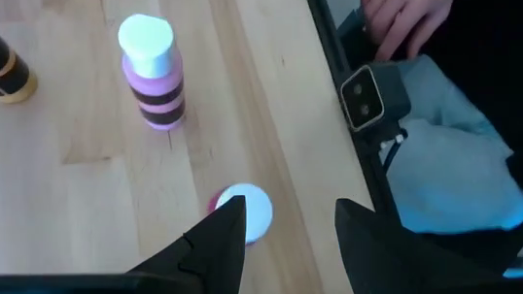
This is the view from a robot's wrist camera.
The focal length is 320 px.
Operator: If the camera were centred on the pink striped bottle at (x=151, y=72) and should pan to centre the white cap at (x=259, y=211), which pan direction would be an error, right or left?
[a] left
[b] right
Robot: [a]
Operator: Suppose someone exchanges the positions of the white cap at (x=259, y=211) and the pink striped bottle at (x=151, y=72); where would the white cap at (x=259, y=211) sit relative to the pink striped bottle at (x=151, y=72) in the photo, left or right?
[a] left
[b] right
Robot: [a]
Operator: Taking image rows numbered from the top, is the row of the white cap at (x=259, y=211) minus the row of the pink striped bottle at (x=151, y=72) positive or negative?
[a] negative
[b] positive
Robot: [b]
